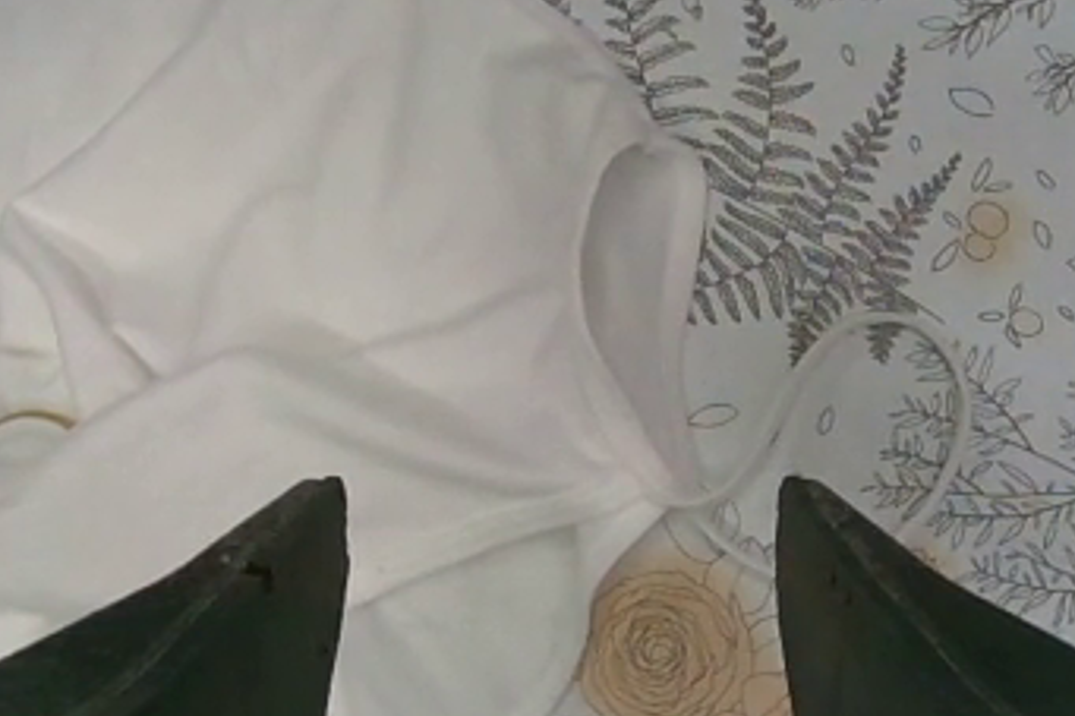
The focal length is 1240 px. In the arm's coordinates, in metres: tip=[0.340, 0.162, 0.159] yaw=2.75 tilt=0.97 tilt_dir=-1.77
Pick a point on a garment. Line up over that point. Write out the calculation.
Garment: pixel (33, 96)
Where the gripper would land: (732, 472)
Gap right in the image: about -0.193 m
Gap up in the image: about 0.102 m
Image right, in the arm's axes = (cos(yaw), sin(yaw)) = (cos(2.75), sin(2.75)) = (-0.924, 0.382)
Image up, in the arm's axes = (-sin(yaw), cos(yaw)) = (-0.382, -0.924)
Move = gap right * image right + gap up * image up = -0.193 * (-0.924, 0.382) + 0.102 * (-0.382, -0.924) = (0.139, -0.168) m
New position = tip + move = (0.340, 0.162) + (0.139, -0.168) = (0.479, -0.006) m
Length of the move = sqrt(0.139^2 + (-0.168)^2) = 0.218 m
Lined up already (within 0.02 m)? 0.218 >= 0.02, so no
